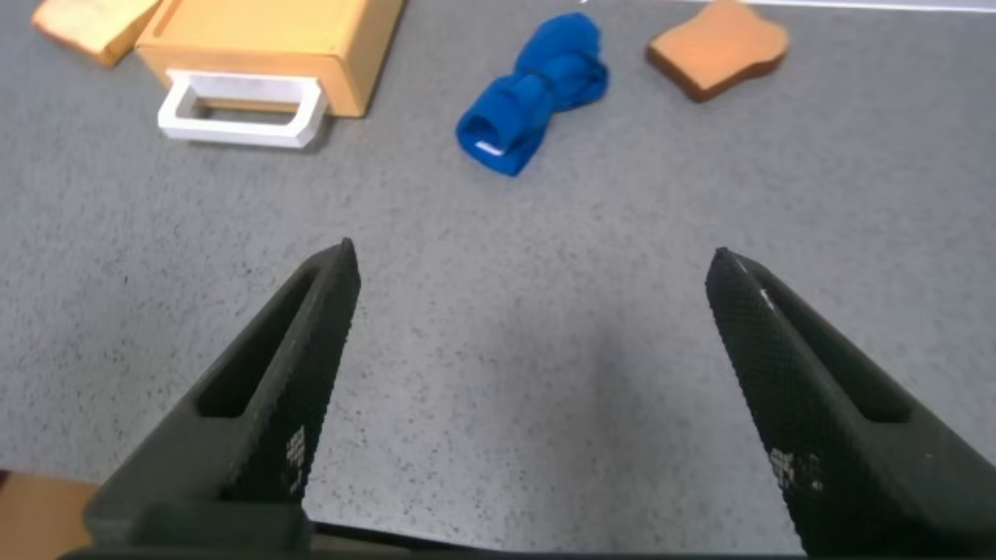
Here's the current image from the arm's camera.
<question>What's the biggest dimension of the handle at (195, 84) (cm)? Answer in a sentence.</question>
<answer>In the real world, the longest dimension of the handle at (195, 84) is about 15.1 cm.</answer>
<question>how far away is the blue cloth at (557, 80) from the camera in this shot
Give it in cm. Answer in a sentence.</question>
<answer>The distance between the lens and the blue cloth at (557, 80) is 44.5 cm.</answer>
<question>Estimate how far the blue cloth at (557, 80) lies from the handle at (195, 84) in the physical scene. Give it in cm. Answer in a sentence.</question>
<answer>The direct distance between the handle at (195, 84) and the blue cloth at (557, 80) works out to 33.9 cm.</answer>
